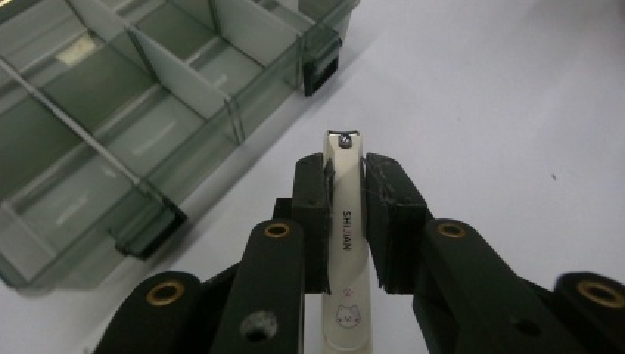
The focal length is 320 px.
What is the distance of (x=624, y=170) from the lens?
7.15 inches

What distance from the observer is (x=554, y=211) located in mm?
170

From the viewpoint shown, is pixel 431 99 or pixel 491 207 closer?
pixel 491 207

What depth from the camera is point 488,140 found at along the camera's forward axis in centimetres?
18.4

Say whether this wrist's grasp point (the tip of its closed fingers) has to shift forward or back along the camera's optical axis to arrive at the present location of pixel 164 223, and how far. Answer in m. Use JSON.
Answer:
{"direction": "forward", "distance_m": 0.023}

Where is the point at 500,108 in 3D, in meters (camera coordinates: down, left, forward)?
(-0.042, -0.114, 0.194)

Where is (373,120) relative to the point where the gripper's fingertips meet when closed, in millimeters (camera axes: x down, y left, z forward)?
(-35, -25, 73)

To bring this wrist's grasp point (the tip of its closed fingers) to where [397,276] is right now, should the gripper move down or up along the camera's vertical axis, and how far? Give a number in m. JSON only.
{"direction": "down", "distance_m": 0.023}

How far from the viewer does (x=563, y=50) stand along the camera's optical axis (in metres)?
0.214

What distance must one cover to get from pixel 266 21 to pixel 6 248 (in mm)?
160

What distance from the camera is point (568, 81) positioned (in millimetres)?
204

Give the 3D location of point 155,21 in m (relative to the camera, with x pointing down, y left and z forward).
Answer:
(-0.093, 0.094, 0.189)

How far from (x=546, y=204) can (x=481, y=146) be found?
0.045 metres

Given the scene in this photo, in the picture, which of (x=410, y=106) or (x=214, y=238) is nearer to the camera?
(x=214, y=238)

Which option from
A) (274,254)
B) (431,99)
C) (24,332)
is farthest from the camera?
(431,99)

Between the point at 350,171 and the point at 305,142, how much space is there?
8.4 cm

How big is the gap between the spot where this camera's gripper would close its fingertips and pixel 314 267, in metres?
0.041

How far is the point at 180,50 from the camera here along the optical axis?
0.609 feet

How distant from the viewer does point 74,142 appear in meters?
0.164

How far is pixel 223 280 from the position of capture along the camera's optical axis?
0.219 ft

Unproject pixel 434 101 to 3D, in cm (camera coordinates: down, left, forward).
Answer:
(-4.6, -7.3, 19.3)

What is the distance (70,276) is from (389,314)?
0.426ft

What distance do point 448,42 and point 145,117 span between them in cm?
19.5

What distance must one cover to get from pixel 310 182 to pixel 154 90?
13.7 centimetres

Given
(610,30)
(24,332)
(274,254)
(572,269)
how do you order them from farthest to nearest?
(610,30) → (572,269) → (24,332) → (274,254)

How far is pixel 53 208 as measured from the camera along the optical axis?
15.3 cm
